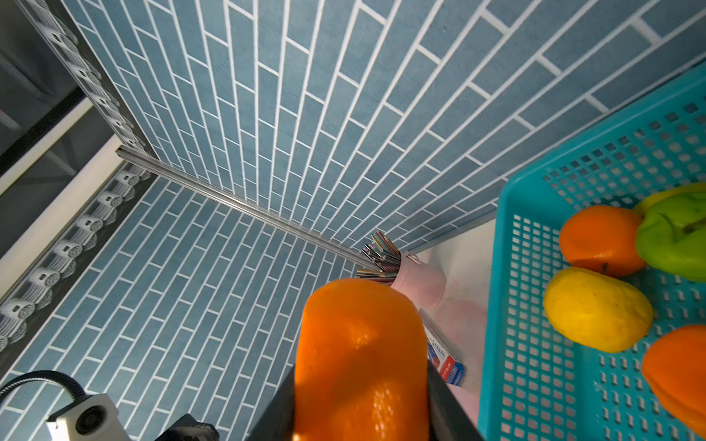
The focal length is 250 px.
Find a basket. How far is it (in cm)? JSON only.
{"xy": [560, 389], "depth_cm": 26.3}
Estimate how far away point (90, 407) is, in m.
0.241
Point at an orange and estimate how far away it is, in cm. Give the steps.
Location: (361, 352)
Endpoints: (296, 359), (426, 359)
Size in pixels = 426 − 296 = 130 px
True size ≈ 4.2 cm
Distance = focal length × true size / size in pixels = 250 × 4.2 / 130 = 8.1 cm
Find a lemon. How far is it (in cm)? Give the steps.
Location: (599, 311)
Endpoints: (586, 345), (608, 276)
Size in pixels = √((608 − 586)² + (345 − 276)²) = 72 px
True size ≈ 6.5 cm
Distance = focal length × true size / size in pixels = 250 × 6.5 / 72 = 22.6 cm
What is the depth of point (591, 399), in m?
0.258
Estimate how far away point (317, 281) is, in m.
0.914
